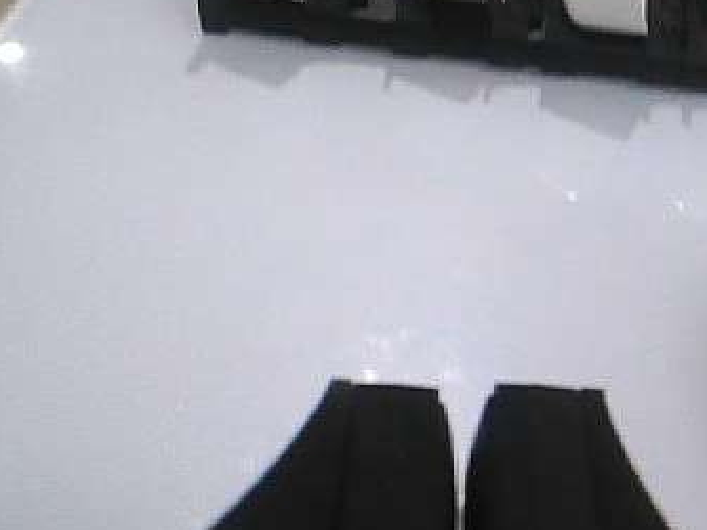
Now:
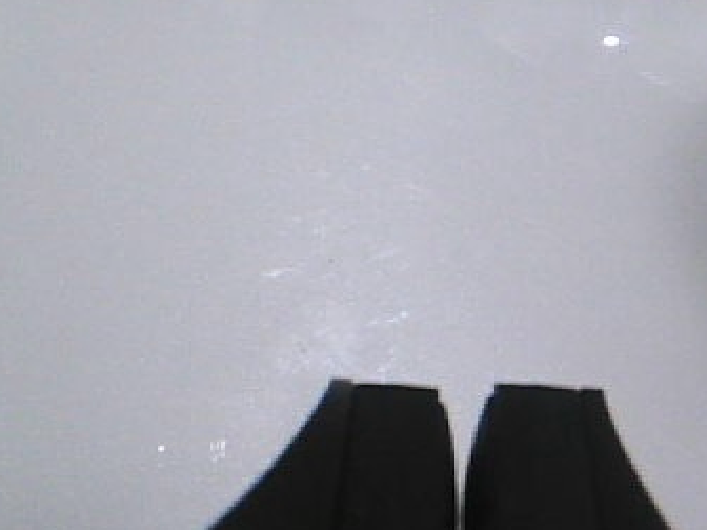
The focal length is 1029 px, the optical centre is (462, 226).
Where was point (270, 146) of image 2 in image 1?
[321, 308]
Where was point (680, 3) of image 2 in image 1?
out of view
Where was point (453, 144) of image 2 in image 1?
[494, 309]
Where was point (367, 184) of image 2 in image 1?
[411, 350]
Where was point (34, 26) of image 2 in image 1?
[105, 179]
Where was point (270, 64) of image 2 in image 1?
[323, 222]
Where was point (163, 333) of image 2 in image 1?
[215, 502]
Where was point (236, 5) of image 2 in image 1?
[293, 160]
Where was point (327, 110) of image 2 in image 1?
[375, 271]
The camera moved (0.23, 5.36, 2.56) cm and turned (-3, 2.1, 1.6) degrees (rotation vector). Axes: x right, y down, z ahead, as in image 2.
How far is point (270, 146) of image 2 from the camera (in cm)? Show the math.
Same point in image 1: (321, 308)
Lens distortion: small
Corrected for the turn = (321, 308) rotated by (3, -2.1, -1.6) degrees = (284, 259)
Parallax in y = 259 - 146 = 113 px
Pixels from centre = 259 - 226 = 33 px
Depth = (focal length * move down - pixels from centre * move ahead) / parallax = (1029 * 5.36 - 33 * 2.56) / 113 = (5515.44 - 84.48) / 113 = 5430.96 / 113 = 48.1 cm
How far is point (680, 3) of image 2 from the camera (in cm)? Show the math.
Same point in image 1: out of view, so can't triangulate
Depth by eye ≈ 57.8 cm
